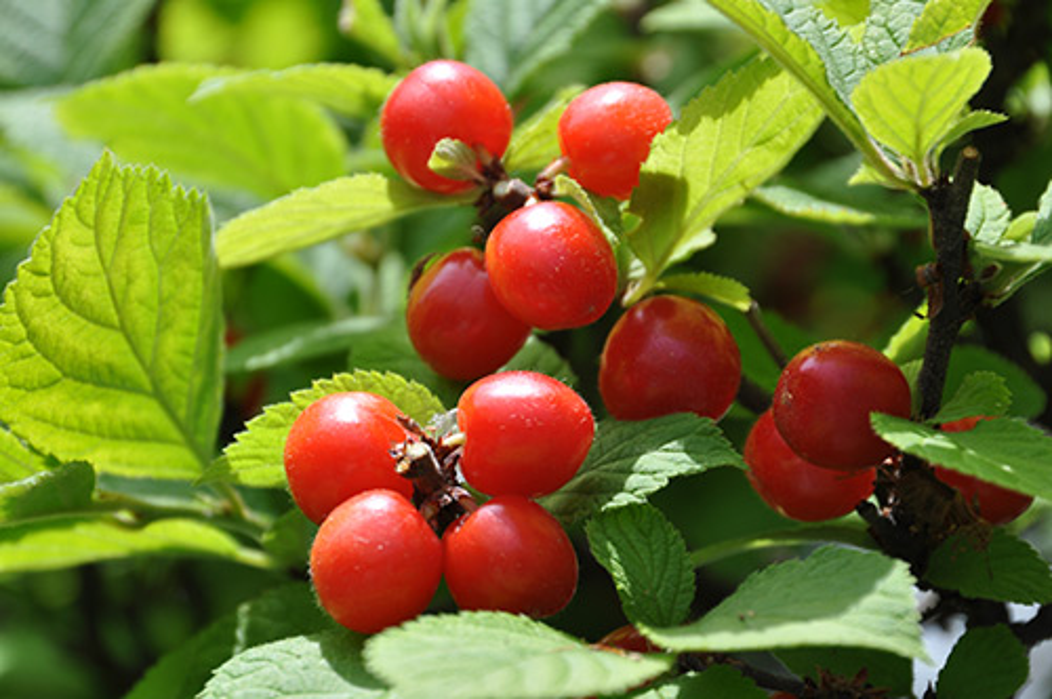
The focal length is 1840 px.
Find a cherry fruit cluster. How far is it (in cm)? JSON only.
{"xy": [430, 504], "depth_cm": 16.7}
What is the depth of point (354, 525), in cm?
15.9
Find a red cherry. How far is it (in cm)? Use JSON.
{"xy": [670, 361], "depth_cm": 17.8}
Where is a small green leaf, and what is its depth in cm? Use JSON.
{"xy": [811, 609], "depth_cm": 14.7}
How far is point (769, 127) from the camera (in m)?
0.18
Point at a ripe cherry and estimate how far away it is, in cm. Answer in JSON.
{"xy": [375, 563], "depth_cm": 15.8}
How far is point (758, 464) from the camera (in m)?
0.18
